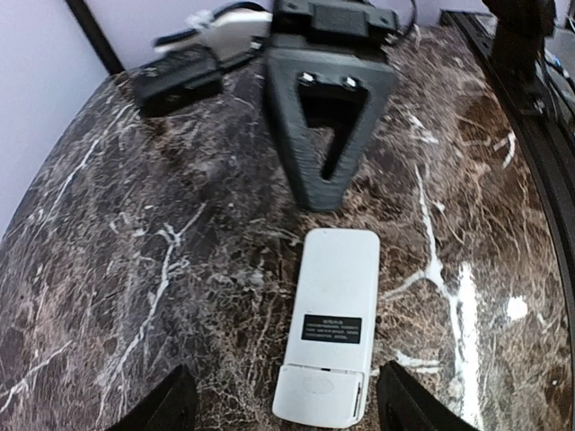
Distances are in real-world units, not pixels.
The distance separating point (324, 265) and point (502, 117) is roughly 259 millimetres.
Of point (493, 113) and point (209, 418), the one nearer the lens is point (209, 418).
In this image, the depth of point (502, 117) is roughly 261 millimetres.
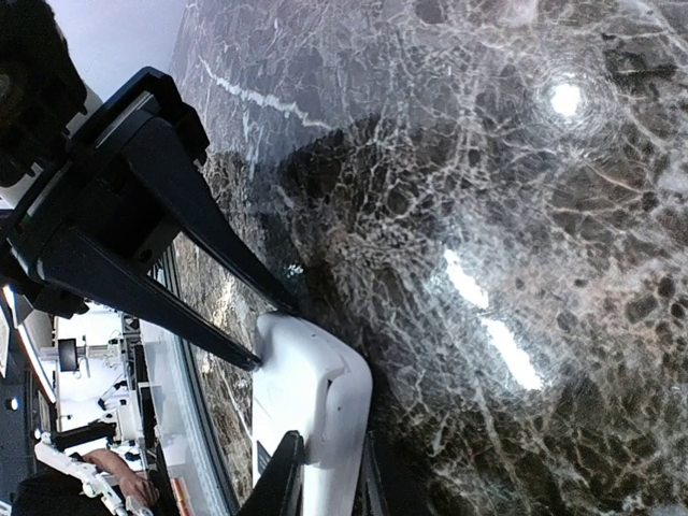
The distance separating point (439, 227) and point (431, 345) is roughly 28 millimetres.
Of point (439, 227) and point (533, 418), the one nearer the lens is point (533, 418).
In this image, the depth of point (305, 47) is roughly 133 millimetres.
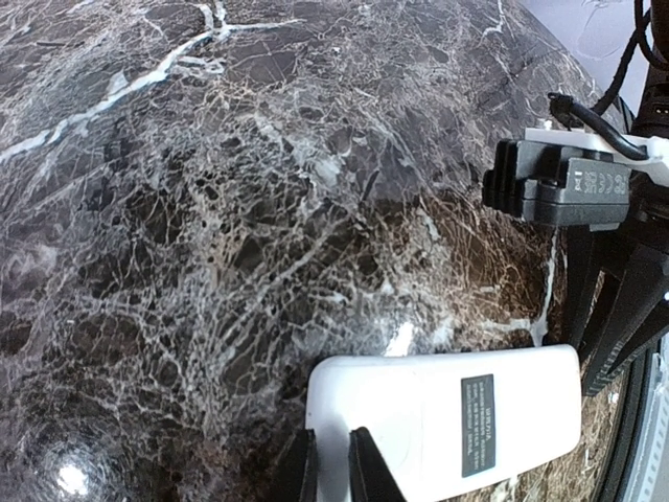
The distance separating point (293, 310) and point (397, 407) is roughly 47 millimetres.
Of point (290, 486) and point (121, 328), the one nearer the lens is point (290, 486).
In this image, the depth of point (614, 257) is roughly 130 millimetres.
